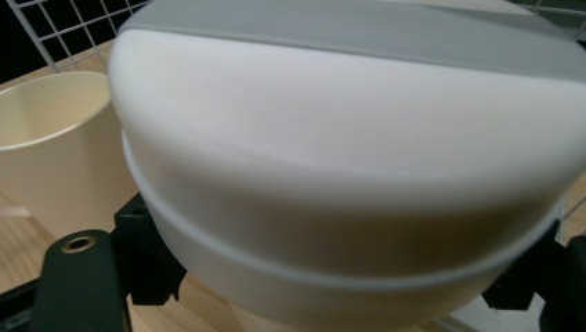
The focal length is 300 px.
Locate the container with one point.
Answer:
(346,159)

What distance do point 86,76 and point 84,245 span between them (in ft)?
0.567

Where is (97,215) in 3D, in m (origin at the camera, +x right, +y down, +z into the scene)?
(-0.123, 0.031, 0.189)

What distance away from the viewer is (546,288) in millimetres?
72

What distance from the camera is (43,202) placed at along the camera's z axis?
17.3 centimetres

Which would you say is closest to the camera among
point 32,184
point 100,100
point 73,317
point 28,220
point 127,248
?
point 73,317

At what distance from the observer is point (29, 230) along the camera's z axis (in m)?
0.219

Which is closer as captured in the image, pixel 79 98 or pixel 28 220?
pixel 79 98

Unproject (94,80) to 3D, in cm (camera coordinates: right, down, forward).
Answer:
(-12.8, -5.5, 19.3)

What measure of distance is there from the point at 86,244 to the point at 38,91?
0.186 meters

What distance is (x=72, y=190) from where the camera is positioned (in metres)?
0.171

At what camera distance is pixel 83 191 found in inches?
6.87

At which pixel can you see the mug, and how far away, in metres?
(55,145), 0.152 metres

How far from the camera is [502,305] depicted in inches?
3.10

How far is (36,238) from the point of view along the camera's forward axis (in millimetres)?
213

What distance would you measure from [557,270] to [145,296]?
10.3 centimetres

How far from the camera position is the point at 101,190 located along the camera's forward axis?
0.594 ft

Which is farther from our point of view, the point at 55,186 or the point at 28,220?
the point at 28,220
